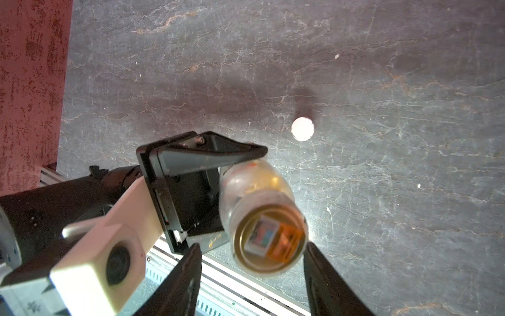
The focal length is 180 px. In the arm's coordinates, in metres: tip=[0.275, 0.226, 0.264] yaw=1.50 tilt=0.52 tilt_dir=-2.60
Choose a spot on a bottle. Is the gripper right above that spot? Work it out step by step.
Bottle: at (263, 222)
Where the gripper would land: (247, 255)
Error right in the image ≈ 0.011 m
Error up in the image ≈ 0.021 m
Image right, in the arm's axes = (cos(yaw), sin(yaw)) = (cos(1.50), sin(1.50)) = (0.071, 0.997)
Image up, in the arm's axes = (-sin(yaw), cos(yaw)) = (-0.997, 0.071)
Move = error right * image right + error up * image up = 0.011 * (0.071, 0.997) + 0.021 * (-0.997, 0.071) = (-0.020, 0.012) m
Target = tip + move = (0.275, 0.226) + (-0.020, 0.012) = (0.255, 0.238) m
Distance to move = sqrt((-0.020)^2 + 0.012^2) = 0.023 m
Lined up (within 0.02 m)? 0.023 >= 0.02, so no
